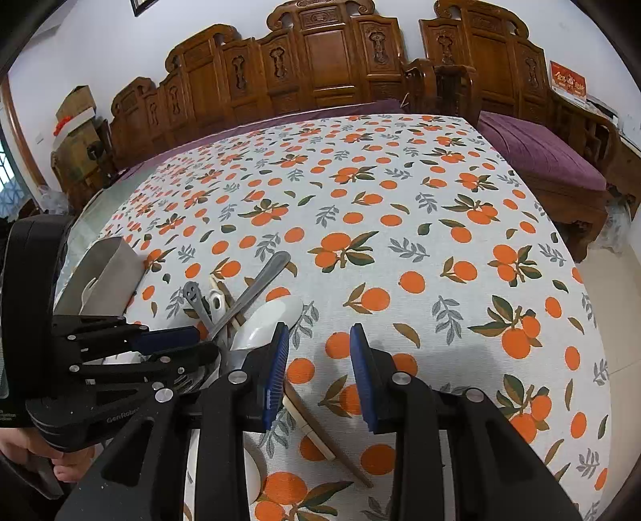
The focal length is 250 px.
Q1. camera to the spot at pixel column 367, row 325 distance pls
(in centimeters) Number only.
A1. 17.1

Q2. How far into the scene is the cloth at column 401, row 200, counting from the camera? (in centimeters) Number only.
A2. 25.4

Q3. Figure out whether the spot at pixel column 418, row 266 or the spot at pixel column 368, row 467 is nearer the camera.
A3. spot at pixel column 368, row 467

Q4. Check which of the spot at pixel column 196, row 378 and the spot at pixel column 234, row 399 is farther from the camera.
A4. spot at pixel column 196, row 378

